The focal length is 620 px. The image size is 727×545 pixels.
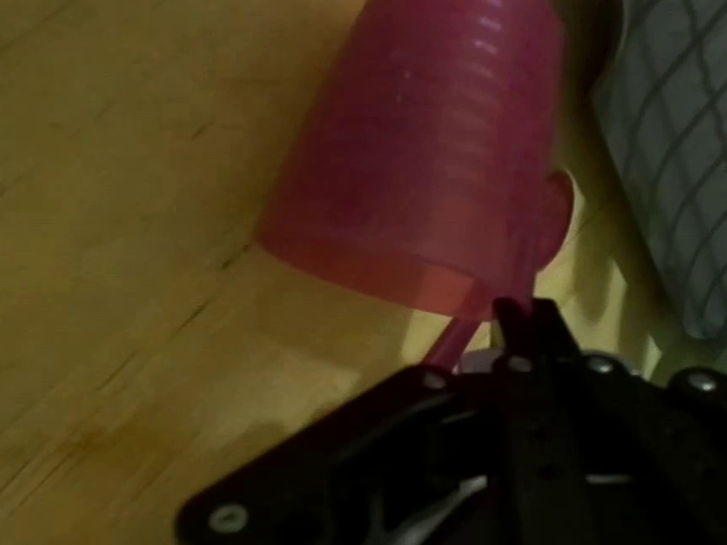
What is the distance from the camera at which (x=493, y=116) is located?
0.488 ft

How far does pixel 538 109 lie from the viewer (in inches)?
6.29

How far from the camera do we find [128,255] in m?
0.180

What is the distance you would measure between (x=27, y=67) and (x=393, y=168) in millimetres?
92

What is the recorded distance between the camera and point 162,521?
0.216 meters

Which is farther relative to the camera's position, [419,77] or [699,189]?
[699,189]

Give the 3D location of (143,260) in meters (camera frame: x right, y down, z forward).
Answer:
(-0.063, -0.004, 0.183)

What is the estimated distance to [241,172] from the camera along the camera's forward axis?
0.188 metres

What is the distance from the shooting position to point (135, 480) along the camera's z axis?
20.5 centimetres

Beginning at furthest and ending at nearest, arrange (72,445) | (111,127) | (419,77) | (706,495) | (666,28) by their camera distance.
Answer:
(666,28), (72,445), (111,127), (419,77), (706,495)

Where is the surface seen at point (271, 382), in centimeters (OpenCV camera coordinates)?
(-3.2, 3.9, 21.9)

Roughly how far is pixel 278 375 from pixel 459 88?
120 mm

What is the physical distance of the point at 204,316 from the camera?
0.649 ft

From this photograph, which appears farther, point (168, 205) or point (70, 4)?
point (168, 205)

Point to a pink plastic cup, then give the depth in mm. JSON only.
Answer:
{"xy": [417, 141], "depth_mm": 143}

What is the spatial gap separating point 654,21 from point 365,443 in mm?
206

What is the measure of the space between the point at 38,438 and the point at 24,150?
83 mm

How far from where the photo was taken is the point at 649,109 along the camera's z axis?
0.790 feet
